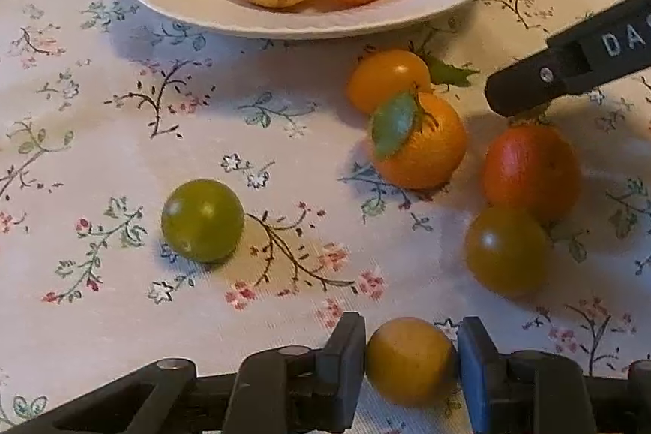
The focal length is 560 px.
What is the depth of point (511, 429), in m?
0.100
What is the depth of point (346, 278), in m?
0.191
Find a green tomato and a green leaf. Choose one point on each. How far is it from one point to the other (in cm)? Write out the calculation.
Green tomato: at (203, 216), depth ≈ 17.7 cm
Green leaf: at (395, 118), depth ≈ 20.1 cm
Gap in the image plane ≈ 7.2 cm
Depth gap = 20.1 - 17.7 = 2.4 cm
Total distance = √(gap in the image plane² + depth gap²) = √(7.2² + 2.4²) = 7.6 cm
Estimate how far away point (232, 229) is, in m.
0.184
